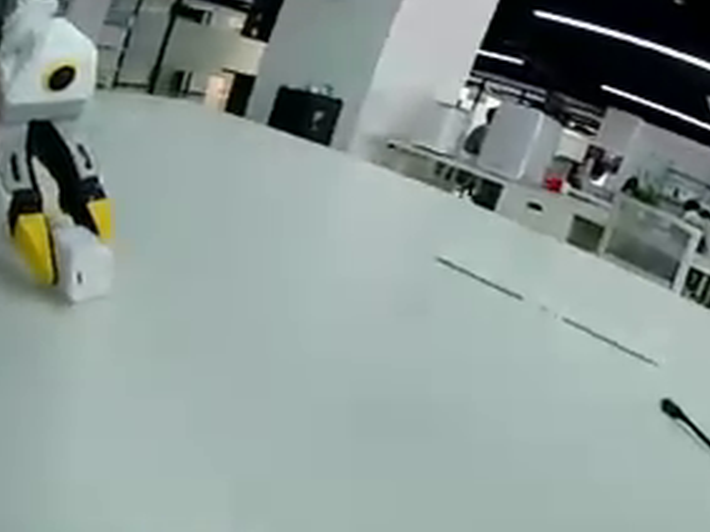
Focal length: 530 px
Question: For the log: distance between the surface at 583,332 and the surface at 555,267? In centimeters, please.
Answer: 32.7 cm

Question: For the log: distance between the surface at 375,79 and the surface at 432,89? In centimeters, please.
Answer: 59.8 cm

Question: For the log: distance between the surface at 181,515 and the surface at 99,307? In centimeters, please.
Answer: 18.5 cm

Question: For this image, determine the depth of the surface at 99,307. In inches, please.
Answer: 12.7 in

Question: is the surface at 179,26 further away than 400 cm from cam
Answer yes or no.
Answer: yes

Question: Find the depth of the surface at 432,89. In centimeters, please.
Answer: 354.2 cm

